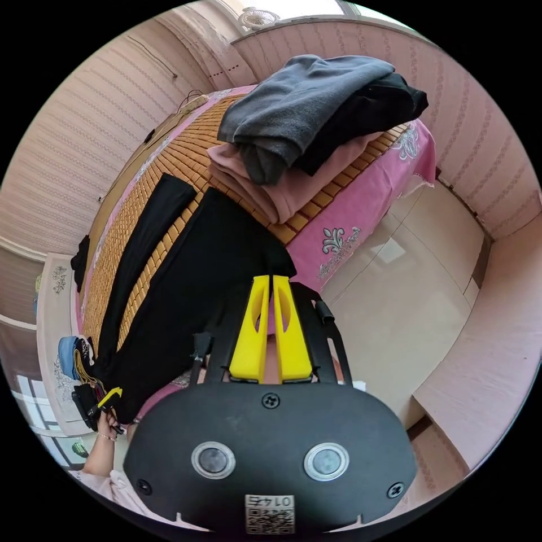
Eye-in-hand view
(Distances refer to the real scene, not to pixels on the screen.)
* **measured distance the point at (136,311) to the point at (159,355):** 122 millimeters
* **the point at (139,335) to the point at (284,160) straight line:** 414 millimeters
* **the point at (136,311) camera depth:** 279 millimeters
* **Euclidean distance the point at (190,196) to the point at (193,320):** 236 millimeters
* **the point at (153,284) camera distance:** 260 millimeters
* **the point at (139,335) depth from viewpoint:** 270 millimeters
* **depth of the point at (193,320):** 223 millimeters
